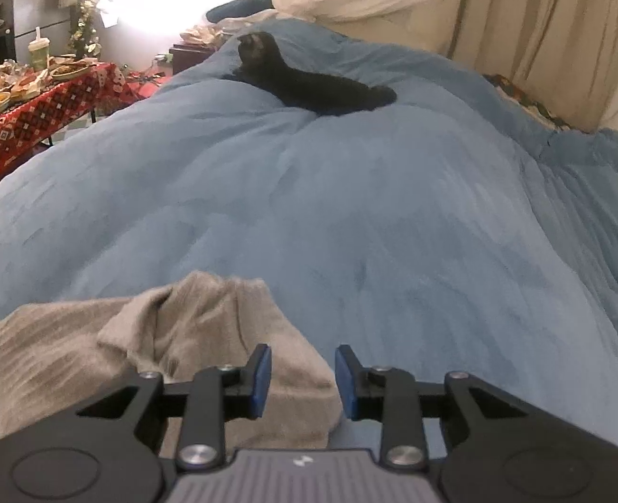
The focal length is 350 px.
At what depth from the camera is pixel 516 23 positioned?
3.694 feet

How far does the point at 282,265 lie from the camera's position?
45.0 centimetres

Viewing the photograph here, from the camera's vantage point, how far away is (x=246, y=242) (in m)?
0.479

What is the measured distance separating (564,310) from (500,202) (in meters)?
0.256

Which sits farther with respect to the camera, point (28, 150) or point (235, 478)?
point (28, 150)

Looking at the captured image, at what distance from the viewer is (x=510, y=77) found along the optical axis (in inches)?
51.36

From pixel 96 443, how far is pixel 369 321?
35.2 centimetres

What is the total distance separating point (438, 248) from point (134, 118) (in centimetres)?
66.5

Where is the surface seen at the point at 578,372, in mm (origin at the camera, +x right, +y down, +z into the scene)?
(332, 142, 322)

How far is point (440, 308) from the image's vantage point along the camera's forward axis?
1.324 ft

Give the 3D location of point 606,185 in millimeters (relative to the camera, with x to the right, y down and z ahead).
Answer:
(1031, -251, 891)

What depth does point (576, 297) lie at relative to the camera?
0.415m

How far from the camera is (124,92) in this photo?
1.369 metres

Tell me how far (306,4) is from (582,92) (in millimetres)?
1377

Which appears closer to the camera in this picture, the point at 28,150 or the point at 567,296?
the point at 567,296

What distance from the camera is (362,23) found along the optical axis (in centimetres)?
137.3

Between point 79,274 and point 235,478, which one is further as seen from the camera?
point 79,274

